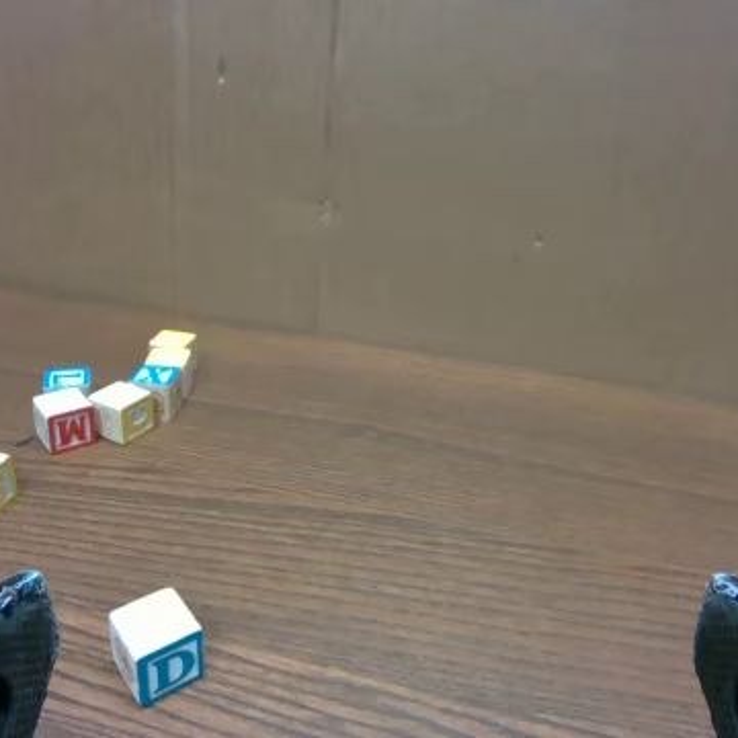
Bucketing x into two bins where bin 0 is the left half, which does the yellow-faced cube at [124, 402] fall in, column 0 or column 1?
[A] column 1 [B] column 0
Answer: B
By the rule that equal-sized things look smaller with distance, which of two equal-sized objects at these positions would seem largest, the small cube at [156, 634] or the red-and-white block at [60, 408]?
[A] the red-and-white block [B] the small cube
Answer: B
